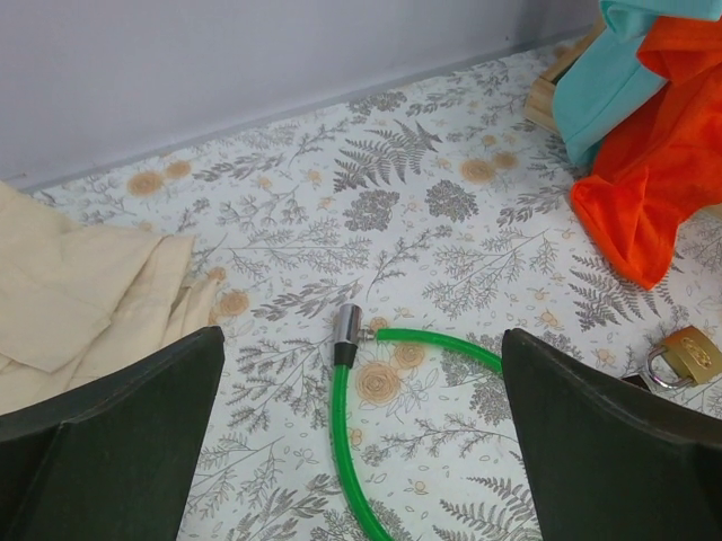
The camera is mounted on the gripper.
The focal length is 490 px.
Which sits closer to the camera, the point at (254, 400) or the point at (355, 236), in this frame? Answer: The point at (254, 400).
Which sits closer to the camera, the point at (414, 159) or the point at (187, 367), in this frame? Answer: The point at (187, 367).
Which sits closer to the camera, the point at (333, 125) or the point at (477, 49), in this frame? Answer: The point at (333, 125).
